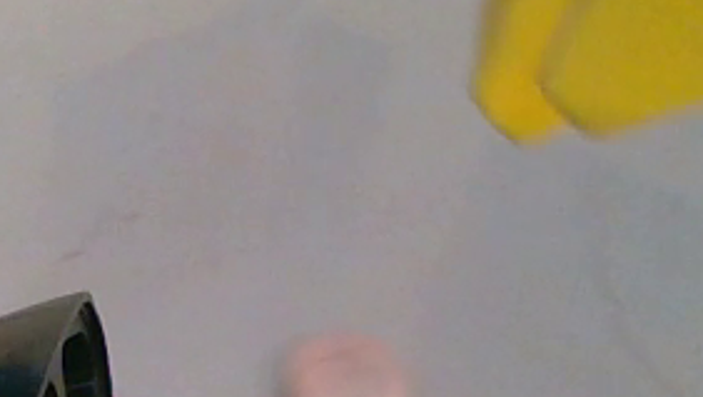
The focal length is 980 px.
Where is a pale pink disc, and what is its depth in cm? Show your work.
Pixel: (345, 385)
Edges: (285, 387), (407, 387)
Apparent size = 407 - 285 = 122 px
Physical size ≈ 4.9 cm
Distance = focal length · physical size / apparent size = 980 · 4.9 / 122 = 39.4 cm
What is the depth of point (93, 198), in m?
0.482
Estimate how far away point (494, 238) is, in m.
0.497
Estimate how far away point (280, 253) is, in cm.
46.8
